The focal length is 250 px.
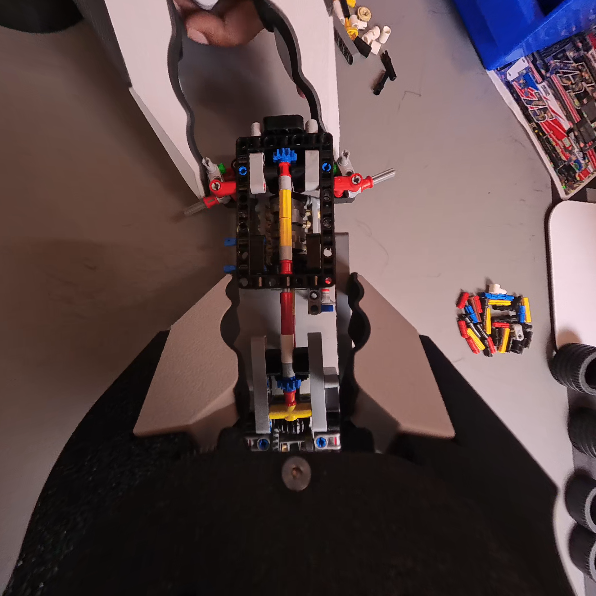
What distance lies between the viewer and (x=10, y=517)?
15.0 cm

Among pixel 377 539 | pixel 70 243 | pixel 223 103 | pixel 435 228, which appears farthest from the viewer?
pixel 435 228

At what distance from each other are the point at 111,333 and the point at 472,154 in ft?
1.116

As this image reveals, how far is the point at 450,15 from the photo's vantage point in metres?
0.243

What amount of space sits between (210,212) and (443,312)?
211mm

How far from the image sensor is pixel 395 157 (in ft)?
0.726

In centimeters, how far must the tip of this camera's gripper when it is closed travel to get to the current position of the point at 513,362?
22.9

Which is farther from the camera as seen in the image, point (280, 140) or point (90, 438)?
point (280, 140)

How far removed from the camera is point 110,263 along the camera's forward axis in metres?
0.170

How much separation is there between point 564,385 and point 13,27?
1.698 ft

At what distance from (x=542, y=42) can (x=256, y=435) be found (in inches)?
16.59

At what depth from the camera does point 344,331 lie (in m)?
0.144

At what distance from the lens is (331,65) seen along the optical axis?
131 millimetres

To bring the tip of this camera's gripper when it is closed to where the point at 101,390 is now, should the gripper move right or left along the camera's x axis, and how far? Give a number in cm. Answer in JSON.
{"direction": "left", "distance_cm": 12.9}

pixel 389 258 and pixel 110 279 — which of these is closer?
pixel 110 279

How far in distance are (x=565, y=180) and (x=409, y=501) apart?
369 millimetres

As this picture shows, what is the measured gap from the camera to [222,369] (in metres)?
0.076

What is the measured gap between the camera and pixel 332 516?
0.144 feet

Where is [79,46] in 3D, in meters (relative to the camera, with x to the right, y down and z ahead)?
(-0.152, -0.175, 0.174)

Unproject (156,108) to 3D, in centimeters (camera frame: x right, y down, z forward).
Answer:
(-7.1, -9.5, 12.5)

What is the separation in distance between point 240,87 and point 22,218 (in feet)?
0.583

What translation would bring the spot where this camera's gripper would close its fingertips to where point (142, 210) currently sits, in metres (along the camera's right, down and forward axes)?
(-0.110, -0.047, 0.024)

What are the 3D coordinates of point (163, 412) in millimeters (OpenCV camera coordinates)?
(-35, 29, 64)

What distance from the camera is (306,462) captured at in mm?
52

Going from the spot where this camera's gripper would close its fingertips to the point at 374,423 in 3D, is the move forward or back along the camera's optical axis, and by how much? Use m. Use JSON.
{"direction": "back", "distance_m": 0.084}

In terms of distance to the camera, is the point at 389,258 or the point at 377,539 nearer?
the point at 377,539

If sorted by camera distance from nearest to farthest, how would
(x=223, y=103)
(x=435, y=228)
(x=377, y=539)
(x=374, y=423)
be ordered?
1. (x=377, y=539)
2. (x=374, y=423)
3. (x=223, y=103)
4. (x=435, y=228)
